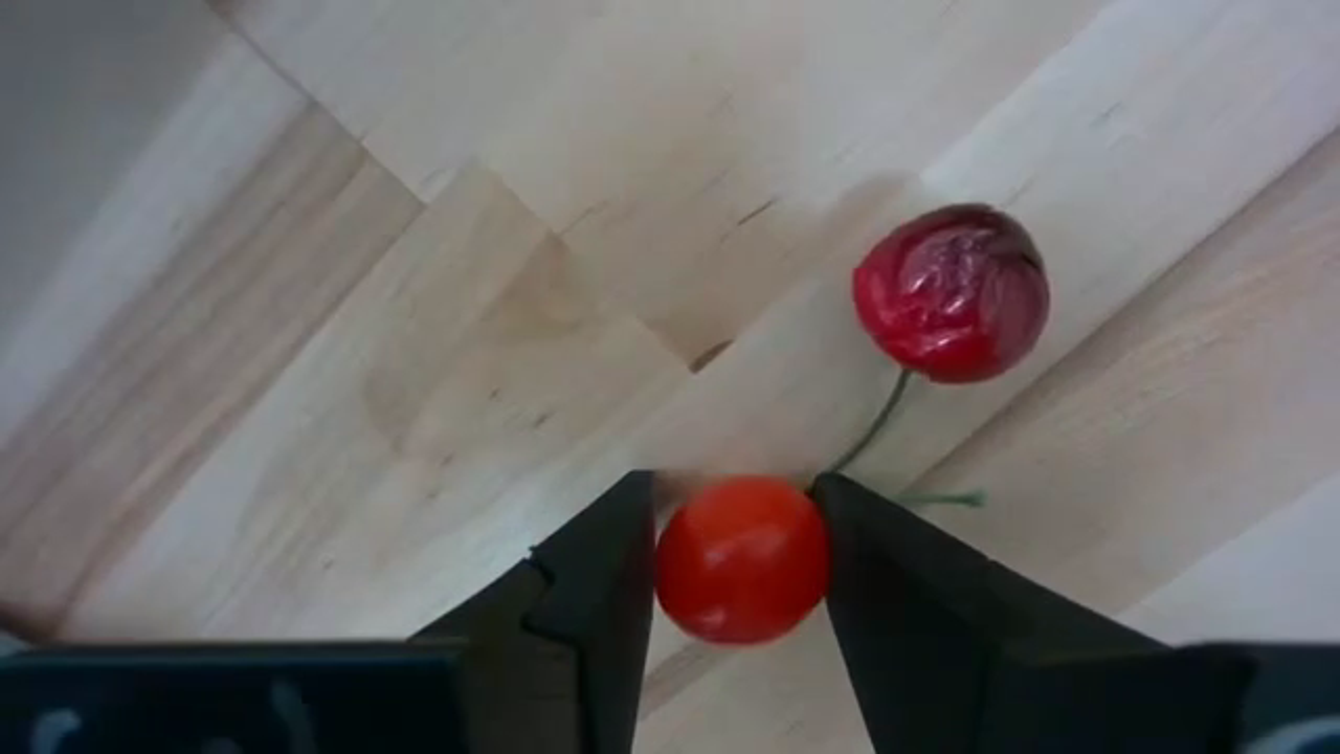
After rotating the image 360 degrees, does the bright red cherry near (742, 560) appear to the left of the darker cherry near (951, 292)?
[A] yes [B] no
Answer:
[A] yes
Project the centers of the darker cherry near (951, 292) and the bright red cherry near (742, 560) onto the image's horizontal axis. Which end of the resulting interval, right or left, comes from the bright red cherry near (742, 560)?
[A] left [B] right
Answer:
[A] left
